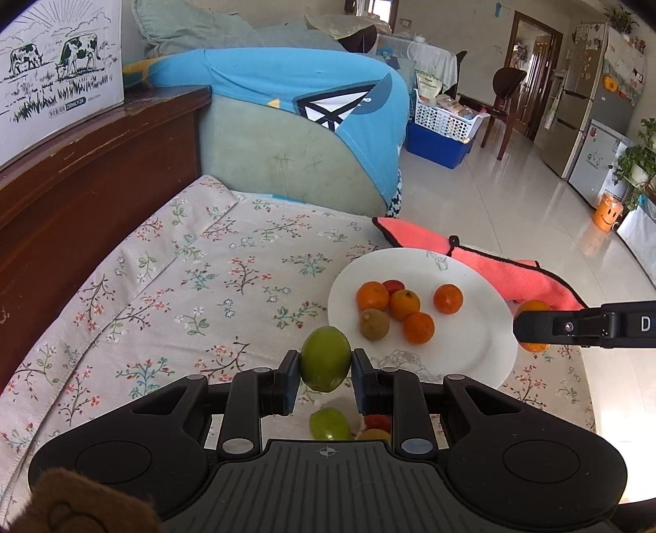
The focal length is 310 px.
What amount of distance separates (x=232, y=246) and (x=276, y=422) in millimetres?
229

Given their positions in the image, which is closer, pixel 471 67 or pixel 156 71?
pixel 156 71

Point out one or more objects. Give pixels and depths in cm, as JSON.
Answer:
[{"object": "green fruit", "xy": [326, 359], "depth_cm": 14.0}, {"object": "table", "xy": [197, 287], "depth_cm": 30.6}, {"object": "plate", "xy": [463, 349], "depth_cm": 27.8}]

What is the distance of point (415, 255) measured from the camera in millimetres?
363

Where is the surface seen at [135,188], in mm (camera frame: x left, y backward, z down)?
(234, -305, -115)

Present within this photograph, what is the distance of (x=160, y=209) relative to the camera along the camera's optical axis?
0.345 m

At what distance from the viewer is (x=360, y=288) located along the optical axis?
299 mm

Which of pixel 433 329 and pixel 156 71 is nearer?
pixel 433 329

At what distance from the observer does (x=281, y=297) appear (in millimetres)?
313

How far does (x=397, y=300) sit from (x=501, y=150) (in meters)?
2.408

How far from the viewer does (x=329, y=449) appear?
6.1 centimetres

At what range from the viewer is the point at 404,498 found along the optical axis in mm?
44

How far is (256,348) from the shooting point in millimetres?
261

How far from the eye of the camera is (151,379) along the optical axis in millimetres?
221

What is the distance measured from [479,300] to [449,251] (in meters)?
0.080

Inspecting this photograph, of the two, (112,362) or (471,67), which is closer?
(112,362)

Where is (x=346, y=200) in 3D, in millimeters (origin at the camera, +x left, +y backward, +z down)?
(-27, -455, -126)

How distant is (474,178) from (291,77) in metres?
1.570
